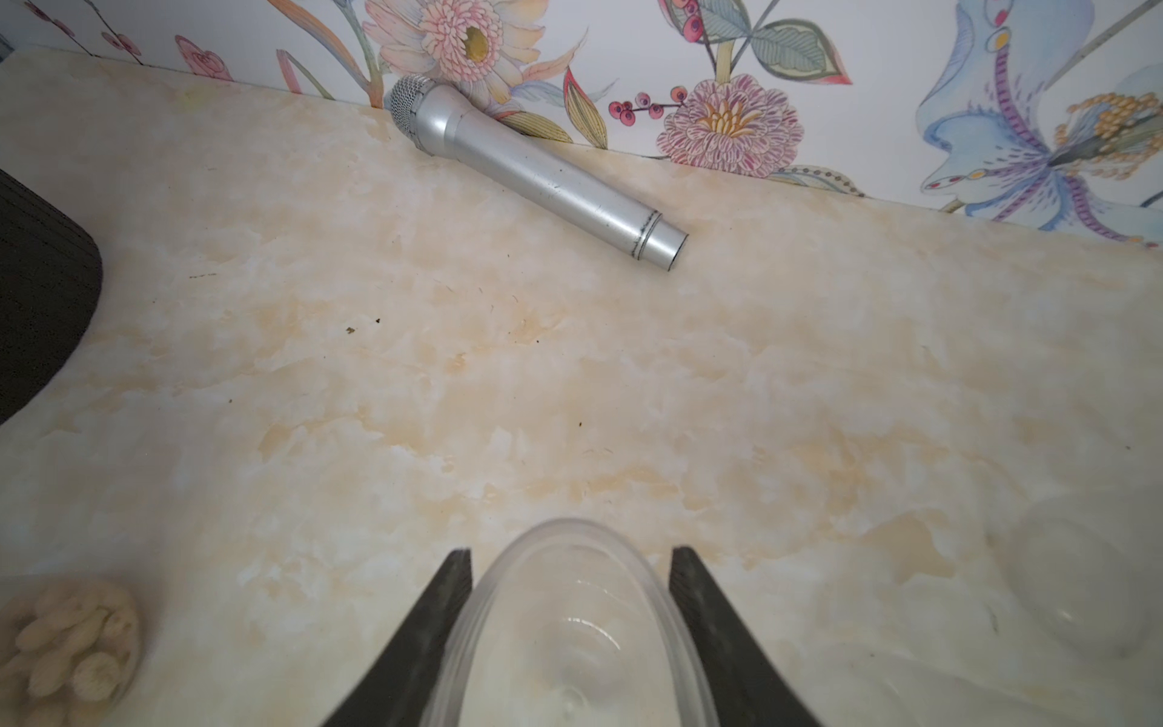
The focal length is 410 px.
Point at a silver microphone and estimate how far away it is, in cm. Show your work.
Pixel: (442, 122)
Endpoints: (391, 95), (683, 242)
Apparent size = sqrt((683 - 391)^2 + (242 - 95)^2) = 327 px
Physical size: about 22.7 cm
Depth = focal length * physical size / apparent size = 410 * 22.7 / 327 = 28.5 cm
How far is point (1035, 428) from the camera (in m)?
0.222
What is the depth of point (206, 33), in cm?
33.3
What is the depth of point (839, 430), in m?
0.227
